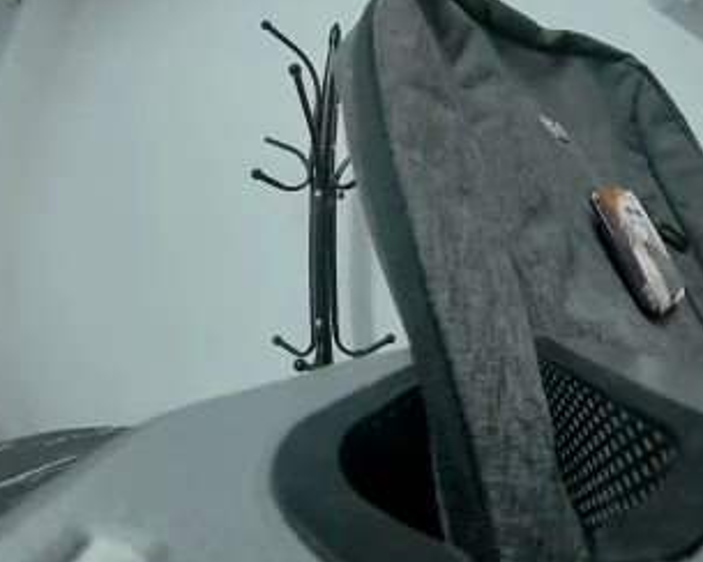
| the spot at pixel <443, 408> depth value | 9.1 centimeters |
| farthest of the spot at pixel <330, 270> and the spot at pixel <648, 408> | the spot at pixel <330, 270> |
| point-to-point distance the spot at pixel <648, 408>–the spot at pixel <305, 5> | 138.8 centimeters |
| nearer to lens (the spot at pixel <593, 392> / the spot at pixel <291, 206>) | the spot at pixel <593, 392> |
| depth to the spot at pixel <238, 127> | 109.0 centimeters |
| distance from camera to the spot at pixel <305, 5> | 102.6 centimeters |
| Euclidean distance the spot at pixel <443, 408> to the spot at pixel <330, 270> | 51.6 centimeters |
